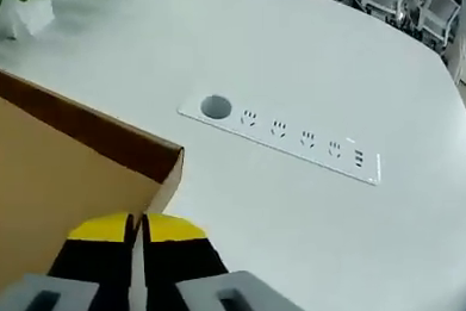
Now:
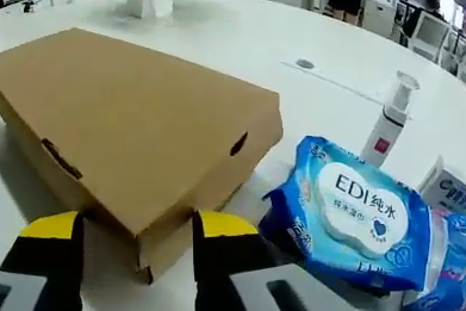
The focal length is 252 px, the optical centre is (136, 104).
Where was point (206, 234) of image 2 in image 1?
on the gripper
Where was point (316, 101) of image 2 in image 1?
[215, 203]
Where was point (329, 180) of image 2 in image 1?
out of view
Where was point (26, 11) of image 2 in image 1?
out of view
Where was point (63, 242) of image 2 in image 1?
on the gripper
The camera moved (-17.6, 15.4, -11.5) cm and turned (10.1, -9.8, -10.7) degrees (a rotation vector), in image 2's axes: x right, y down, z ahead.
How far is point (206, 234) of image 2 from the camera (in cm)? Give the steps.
Same point in image 1: it moves with the camera, so can't triangulate
Depth ≈ 8.6 cm
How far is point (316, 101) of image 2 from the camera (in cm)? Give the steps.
Same point in image 1: (215, 203)
Lens distortion: too large to triangulate
Depth ≈ 30.5 cm
